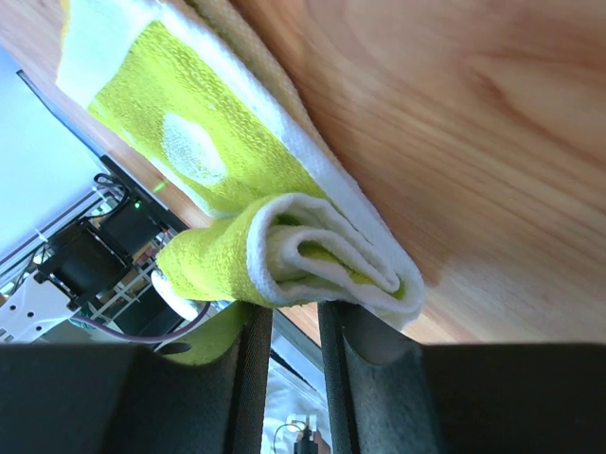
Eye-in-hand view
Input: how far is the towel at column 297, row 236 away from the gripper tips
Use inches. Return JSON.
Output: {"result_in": 2.2}
